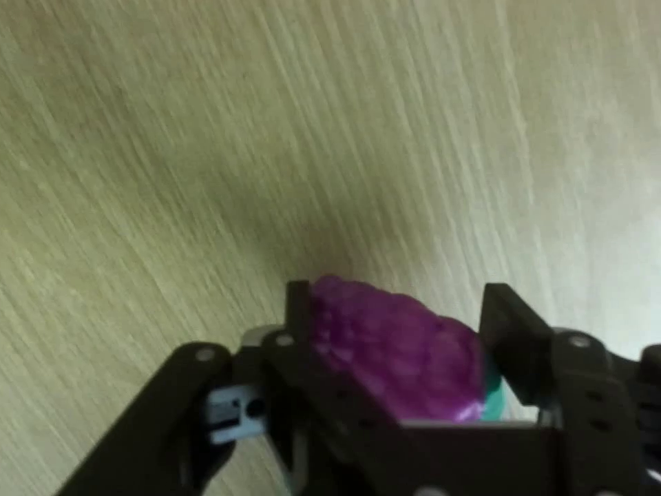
Of point (x=503, y=273) and point (x=236, y=31), which lies nearer to the camera?
point (x=236, y=31)

What's the camera depth reading for point (x=40, y=307)?
181 millimetres

How far away from the viewer does point (x=413, y=277) sit?
194 millimetres

What's the range from the camera to point (x=539, y=467)?
87 millimetres

